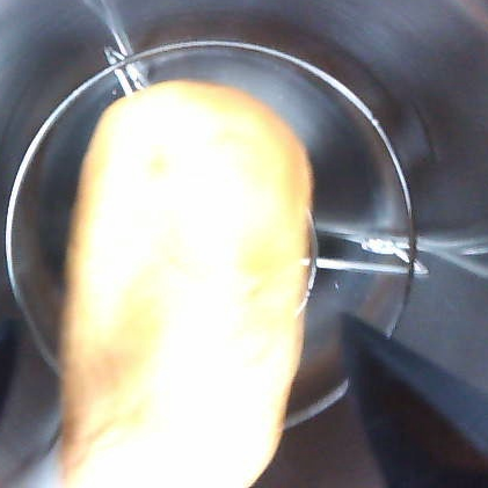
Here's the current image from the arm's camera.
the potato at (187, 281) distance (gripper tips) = 0.03 metres.
